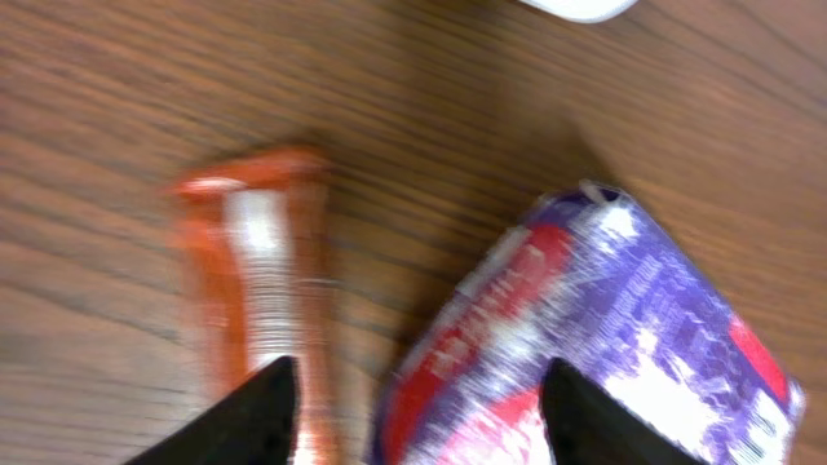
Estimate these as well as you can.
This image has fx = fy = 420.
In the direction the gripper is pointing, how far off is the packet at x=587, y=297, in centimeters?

3.7 cm

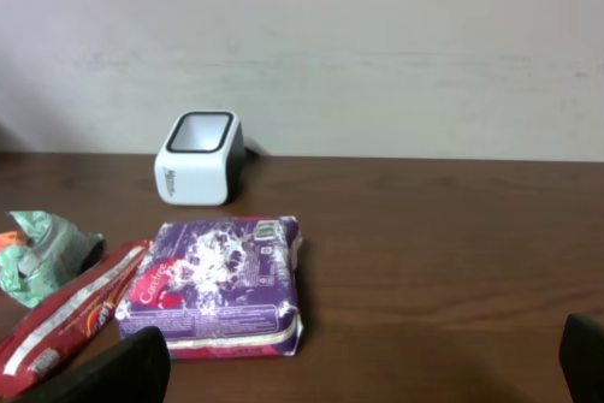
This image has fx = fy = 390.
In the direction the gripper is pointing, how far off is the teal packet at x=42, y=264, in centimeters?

20.2 cm

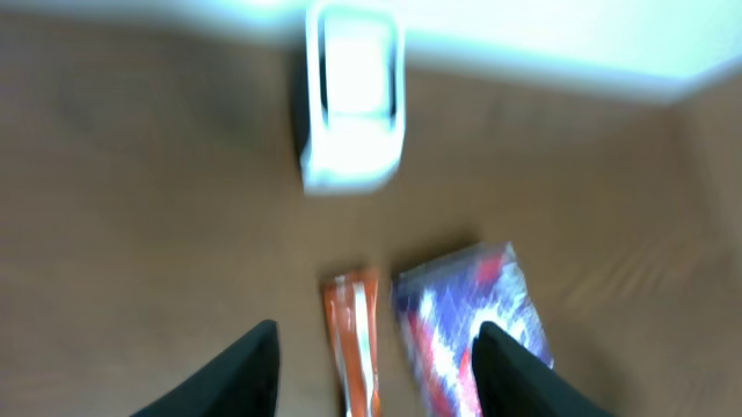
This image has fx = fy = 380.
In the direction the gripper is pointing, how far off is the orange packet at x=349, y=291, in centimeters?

20.6 cm

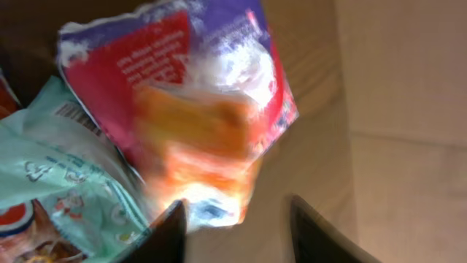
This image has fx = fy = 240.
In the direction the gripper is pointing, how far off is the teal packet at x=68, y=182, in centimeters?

1.6 cm

